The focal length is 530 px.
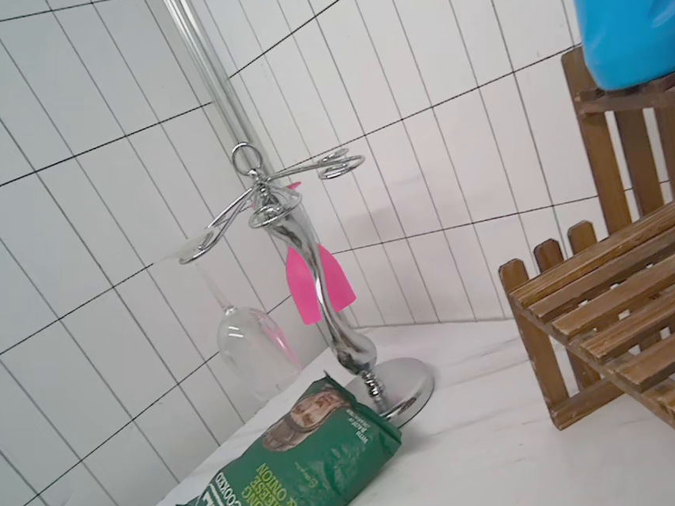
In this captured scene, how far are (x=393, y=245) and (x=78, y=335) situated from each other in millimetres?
480

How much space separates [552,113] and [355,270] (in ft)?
1.59

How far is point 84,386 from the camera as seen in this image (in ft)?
2.66

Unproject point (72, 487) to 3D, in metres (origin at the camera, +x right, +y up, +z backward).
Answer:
(-0.359, -0.310, -0.780)

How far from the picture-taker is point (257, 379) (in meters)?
0.61

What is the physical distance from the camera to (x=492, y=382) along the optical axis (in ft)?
2.02

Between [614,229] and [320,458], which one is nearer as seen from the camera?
[614,229]

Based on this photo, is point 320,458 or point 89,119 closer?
point 320,458

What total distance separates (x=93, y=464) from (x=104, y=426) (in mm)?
51

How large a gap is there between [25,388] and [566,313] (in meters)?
0.71

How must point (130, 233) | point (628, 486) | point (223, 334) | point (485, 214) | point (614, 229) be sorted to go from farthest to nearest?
point (130, 233)
point (485, 214)
point (223, 334)
point (614, 229)
point (628, 486)

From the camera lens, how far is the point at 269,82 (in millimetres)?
944

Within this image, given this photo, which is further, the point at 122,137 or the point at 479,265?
the point at 122,137

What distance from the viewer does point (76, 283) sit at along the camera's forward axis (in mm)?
829

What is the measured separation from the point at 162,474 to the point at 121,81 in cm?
56.4

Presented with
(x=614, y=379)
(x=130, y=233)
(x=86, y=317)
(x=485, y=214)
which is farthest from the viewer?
(x=130, y=233)

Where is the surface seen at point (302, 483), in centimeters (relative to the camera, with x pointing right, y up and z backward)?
(-3.5, -22.8, -54.7)

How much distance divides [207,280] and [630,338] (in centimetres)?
76.0

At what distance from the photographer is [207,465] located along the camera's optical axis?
810mm

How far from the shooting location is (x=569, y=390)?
1.694 ft

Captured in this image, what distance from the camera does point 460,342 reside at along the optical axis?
0.75 meters

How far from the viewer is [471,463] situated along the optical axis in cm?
50.2

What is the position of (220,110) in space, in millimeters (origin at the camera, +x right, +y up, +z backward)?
(-191, 222, -1019)
